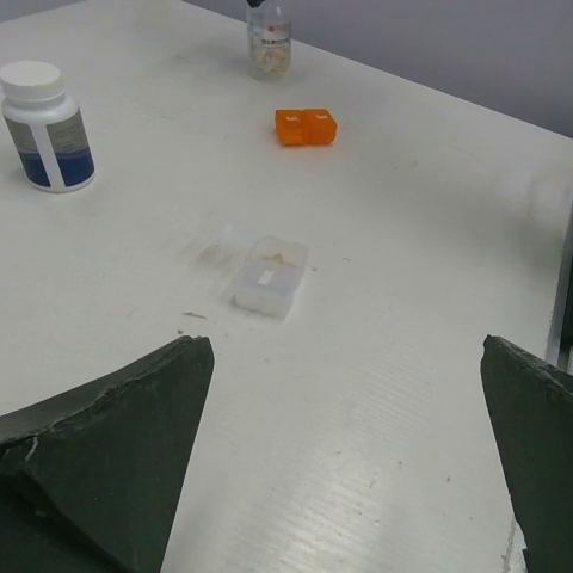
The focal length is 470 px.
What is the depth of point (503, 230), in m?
0.442
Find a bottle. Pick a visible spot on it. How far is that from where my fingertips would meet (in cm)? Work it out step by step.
Where the fingertips would meet: pixel (343, 348), depth ≈ 14.9 cm
Bottle: pixel (41, 114), depth ≈ 33.3 cm
Ahead = object depth - fingertip depth = 33.3 - 14.9 = 18.4 cm
Right of the fingertips ≈ -21.7 cm
Down from the fingertips ≈ -14.5 cm
Total distance = √(ahead² + right² + down²) = √(18.4² + (-21.7)² + (-14.5)²) = 31.9 cm
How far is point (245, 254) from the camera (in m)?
0.367
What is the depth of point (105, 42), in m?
0.575
